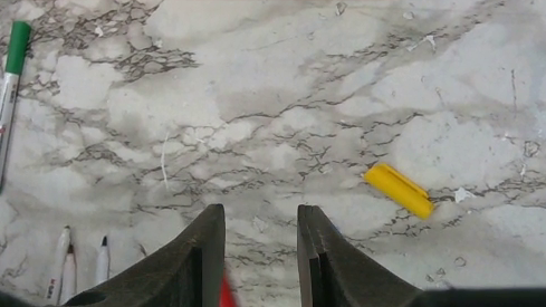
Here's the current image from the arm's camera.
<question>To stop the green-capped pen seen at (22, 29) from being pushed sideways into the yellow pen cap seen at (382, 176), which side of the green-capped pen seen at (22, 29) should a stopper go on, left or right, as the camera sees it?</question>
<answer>right</answer>
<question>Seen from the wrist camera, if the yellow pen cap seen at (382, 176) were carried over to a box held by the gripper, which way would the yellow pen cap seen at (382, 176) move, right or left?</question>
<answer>left</answer>
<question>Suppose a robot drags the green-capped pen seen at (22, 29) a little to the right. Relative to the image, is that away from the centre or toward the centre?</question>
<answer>toward the centre</answer>
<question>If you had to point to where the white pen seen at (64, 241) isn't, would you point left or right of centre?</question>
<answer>right</answer>
